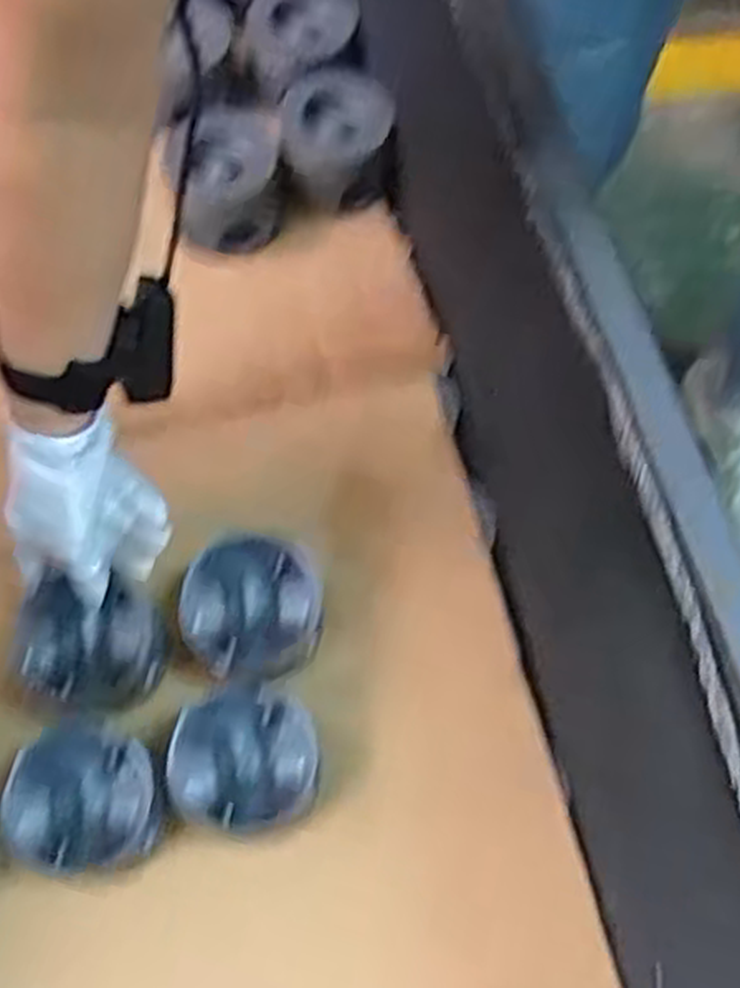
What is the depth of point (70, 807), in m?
0.60
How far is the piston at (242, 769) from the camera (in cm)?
64.3
